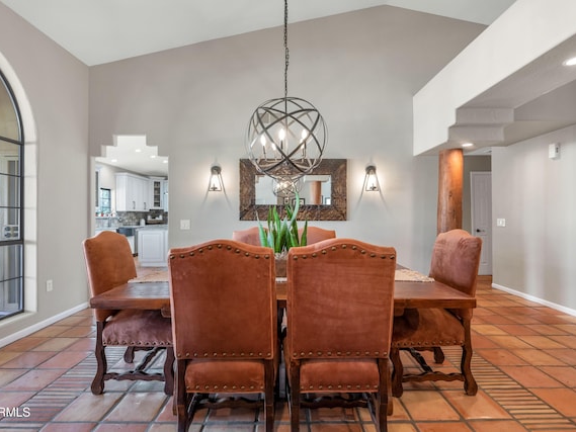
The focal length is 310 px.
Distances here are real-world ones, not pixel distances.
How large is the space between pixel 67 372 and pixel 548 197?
16.9ft

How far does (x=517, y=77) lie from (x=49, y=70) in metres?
4.35

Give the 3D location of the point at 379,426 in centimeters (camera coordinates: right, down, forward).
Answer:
(43, 101, 149)

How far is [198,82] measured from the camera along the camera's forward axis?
400 centimetres

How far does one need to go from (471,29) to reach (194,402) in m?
5.10

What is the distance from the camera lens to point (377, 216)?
4097 mm

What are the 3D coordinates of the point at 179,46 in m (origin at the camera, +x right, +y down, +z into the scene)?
(-1.39, -2.18, 3.94)

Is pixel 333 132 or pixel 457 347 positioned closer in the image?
pixel 457 347

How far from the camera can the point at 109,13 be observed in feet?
10.1

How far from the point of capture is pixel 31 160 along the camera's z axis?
301cm

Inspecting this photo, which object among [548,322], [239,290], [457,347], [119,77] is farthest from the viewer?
[119,77]

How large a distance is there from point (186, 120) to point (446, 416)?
3918 mm

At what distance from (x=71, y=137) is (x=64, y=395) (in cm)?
285

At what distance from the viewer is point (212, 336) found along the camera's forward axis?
1.41m

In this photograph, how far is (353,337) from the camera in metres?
1.44

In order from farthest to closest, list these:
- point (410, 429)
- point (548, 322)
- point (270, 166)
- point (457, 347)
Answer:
point (548, 322) → point (457, 347) → point (270, 166) → point (410, 429)

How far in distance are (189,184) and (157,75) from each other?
4.76 feet

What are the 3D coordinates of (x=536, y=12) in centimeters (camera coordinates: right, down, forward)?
(169, -139, 215)

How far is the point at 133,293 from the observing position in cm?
177

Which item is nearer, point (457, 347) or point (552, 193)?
point (457, 347)

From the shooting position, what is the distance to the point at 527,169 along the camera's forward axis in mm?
4117

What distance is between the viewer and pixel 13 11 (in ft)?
8.95
